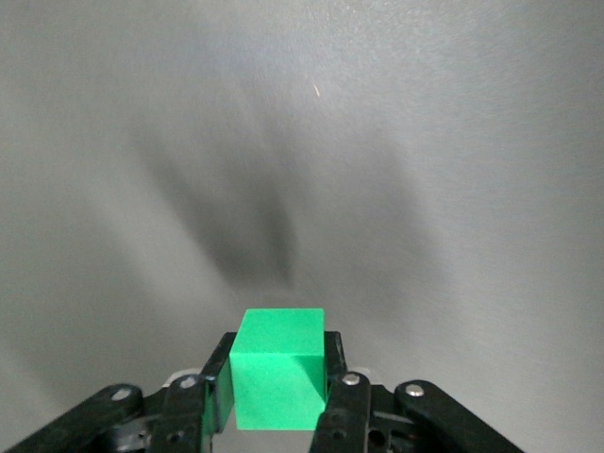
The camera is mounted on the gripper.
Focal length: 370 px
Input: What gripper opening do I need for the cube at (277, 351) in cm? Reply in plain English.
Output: A gripper closing on the cube at (277, 351) needs an opening of about 3.3 cm.
